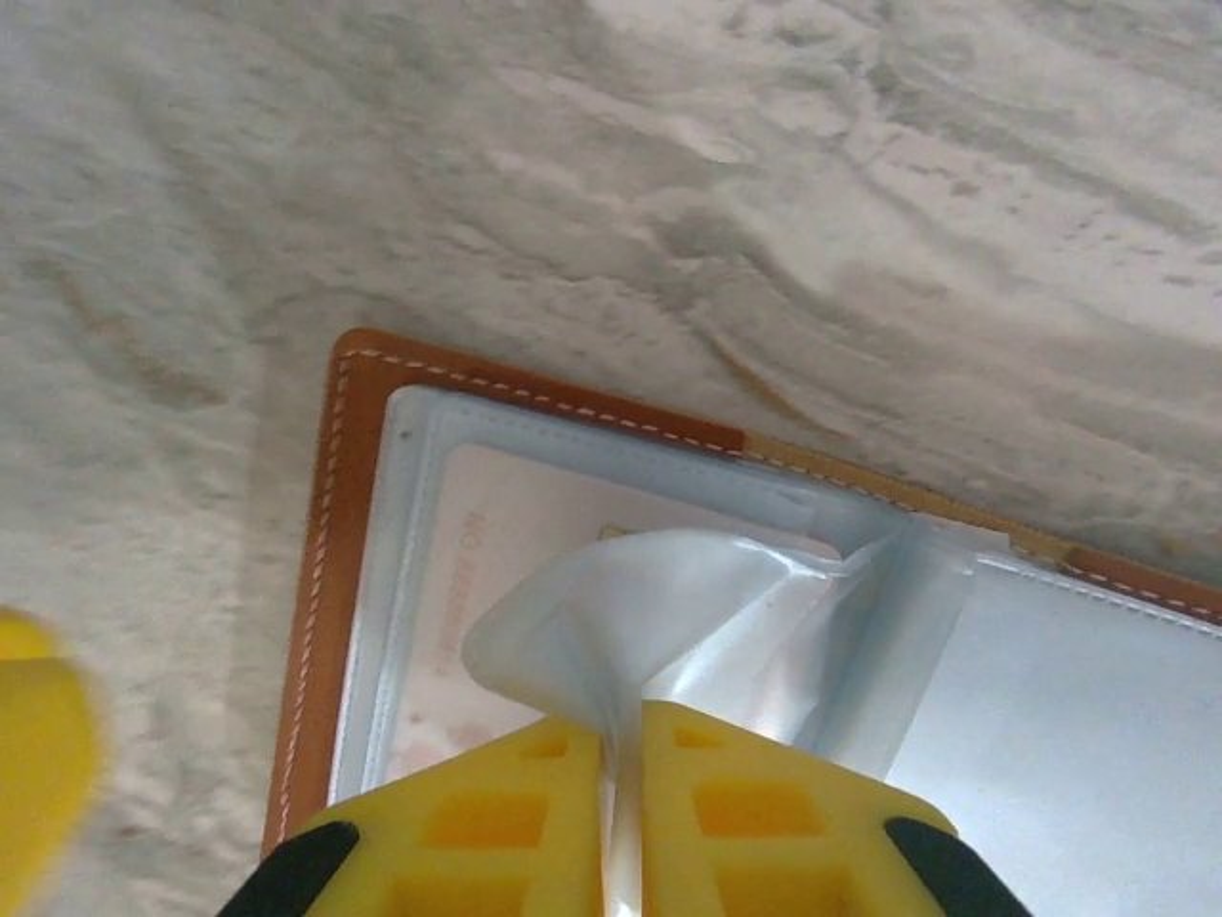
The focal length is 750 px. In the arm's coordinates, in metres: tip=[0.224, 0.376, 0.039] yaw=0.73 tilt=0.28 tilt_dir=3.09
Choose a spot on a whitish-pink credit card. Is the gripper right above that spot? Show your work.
Whitish-pink credit card: at (503, 574)
Going straight down, the gripper lands at: (650, 651)
Gap right in the image ≈ -0.021 m
Gap up in the image ≈ 0.014 m
Image right, in the arm's axes = (cos(yaw), sin(yaw)) = (cos(0.73), sin(0.73)) = (0.745, 0.667)
Image up, in the arm's axes = (-sin(yaw), cos(yaw)) = (-0.667, 0.745)
Move = gap right × image right + gap up × image up = -0.021 × (0.745, 0.667) + 0.014 × (-0.667, 0.745) = (-0.025, -0.004) m
New position = tip + move = (0.224, 0.376) + (-0.025, -0.004) = (0.199, 0.372) m
Length of the move = √((-0.025)² + (-0.004)²) = 0.025 m
Lined up (within 0.02 m)? 0.025 ≥ 0.02, so no
